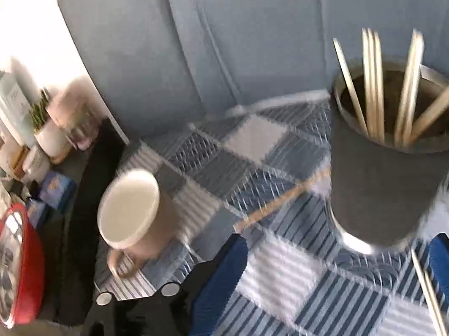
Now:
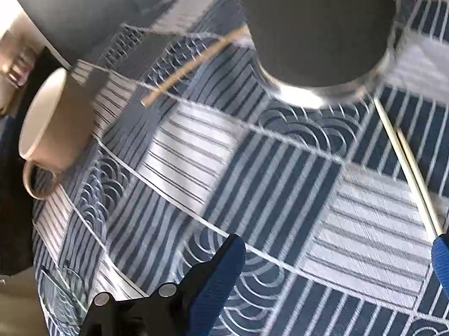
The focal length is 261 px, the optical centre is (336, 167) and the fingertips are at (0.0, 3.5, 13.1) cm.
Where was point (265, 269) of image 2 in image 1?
out of view
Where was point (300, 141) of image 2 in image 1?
[362, 278]
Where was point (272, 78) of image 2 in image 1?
[342, 229]
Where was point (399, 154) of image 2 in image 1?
[424, 289]
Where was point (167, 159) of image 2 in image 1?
[261, 280]
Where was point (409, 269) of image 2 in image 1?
out of view
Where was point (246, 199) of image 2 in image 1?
[326, 314]
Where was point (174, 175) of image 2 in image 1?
[268, 292]
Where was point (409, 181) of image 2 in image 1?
[429, 306]
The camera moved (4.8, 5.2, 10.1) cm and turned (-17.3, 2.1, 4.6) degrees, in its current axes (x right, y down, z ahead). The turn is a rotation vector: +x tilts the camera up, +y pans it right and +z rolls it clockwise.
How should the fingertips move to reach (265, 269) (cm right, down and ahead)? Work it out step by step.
In image 1: out of view, so can't triangulate
Estimated depth ~ 14.6 cm
Right of the camera ~ -4.3 cm
Down from the camera ~ 6.2 cm
Offset = (right, down, depth) - fingertips = (-4.3, 6.2, 14.6) - (0.0, 3.5, 13.1) = (-4.3, 2.7, 1.5) cm
Would closing now pinch that exact spot? no
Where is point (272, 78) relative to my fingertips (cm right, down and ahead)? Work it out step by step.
In image 1: (342, 229)
Lens distortion: too large to triangulate
Estimated depth ~ 18.4 cm
Right of the camera ~ -4.8 cm
Down from the camera ~ -6.8 cm
Offset = (right, down, depth) - fingertips = (-4.8, -6.8, 18.4) - (0.0, 3.5, 13.1) = (-4.8, -10.3, 5.3) cm
Would closing now pinch that exact spot? no
